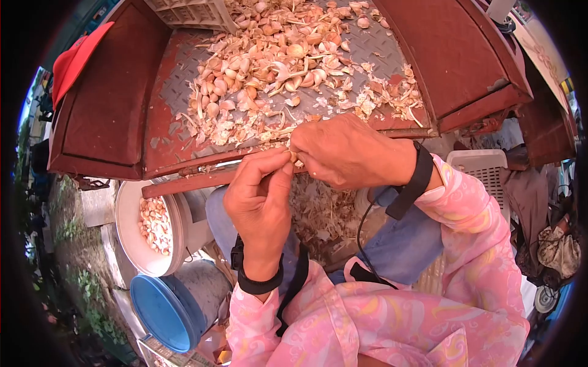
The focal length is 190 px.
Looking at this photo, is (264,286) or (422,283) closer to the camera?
(264,286)

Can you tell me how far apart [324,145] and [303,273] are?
30.8 centimetres

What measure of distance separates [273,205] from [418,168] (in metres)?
0.148

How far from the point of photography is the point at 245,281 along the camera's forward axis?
0.196 m

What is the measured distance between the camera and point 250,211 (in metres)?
0.168

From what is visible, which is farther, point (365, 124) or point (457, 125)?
point (457, 125)

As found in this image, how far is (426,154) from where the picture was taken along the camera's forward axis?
16.5cm

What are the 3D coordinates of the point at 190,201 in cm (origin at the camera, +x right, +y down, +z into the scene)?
(-33.3, 4.2, 49.6)

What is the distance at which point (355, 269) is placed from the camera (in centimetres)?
33.1

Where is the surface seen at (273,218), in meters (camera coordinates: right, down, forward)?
(-0.026, 0.029, 0.172)

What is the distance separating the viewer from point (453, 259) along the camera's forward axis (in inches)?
7.65

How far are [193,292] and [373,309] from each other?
0.572 metres

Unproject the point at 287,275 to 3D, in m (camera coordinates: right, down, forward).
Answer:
(-0.028, 0.181, 0.357)

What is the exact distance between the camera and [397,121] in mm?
295

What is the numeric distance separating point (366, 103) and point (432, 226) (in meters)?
0.239

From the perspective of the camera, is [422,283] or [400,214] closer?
[400,214]

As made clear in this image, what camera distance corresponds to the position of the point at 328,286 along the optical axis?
1.073ft

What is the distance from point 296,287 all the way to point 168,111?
0.469 m

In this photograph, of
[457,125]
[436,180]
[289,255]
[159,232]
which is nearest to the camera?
[436,180]

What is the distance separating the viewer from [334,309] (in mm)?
223

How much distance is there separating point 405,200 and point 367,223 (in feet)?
1.803

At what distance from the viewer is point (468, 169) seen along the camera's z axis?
24.54 inches

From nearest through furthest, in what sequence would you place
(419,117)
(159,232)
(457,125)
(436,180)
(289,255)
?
(436,180) → (457,125) → (419,117) → (289,255) → (159,232)
